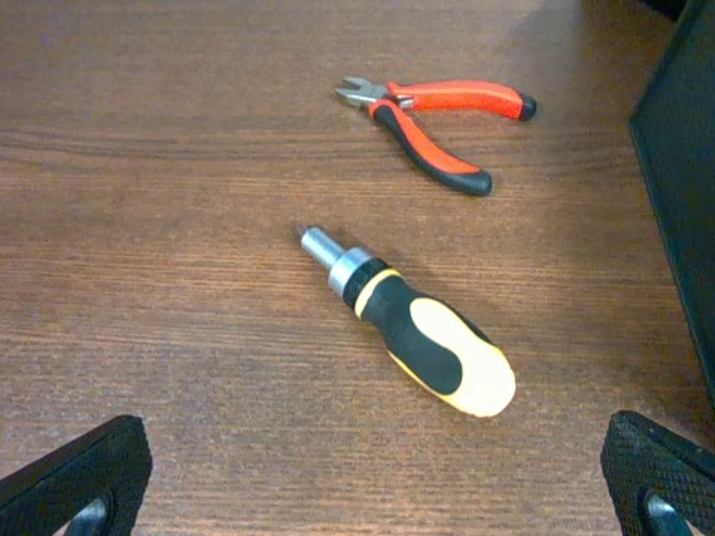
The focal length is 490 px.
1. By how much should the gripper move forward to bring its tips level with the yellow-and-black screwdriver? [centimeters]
8.0 cm
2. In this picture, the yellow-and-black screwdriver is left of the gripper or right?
right
